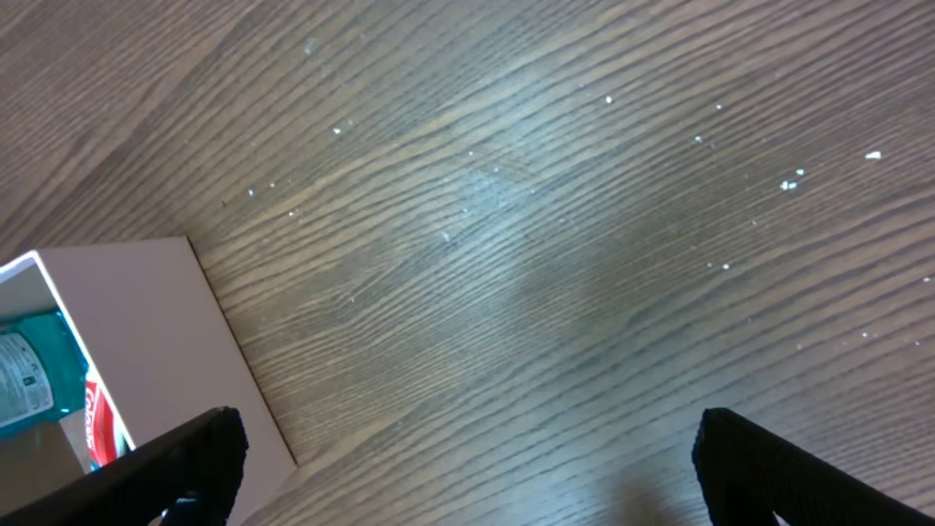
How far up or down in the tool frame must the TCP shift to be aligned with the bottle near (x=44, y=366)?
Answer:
Down: 0.131 metres.
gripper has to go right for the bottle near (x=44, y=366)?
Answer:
no
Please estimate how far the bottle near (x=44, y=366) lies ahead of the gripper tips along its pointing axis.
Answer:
Roughly 0.193 metres.
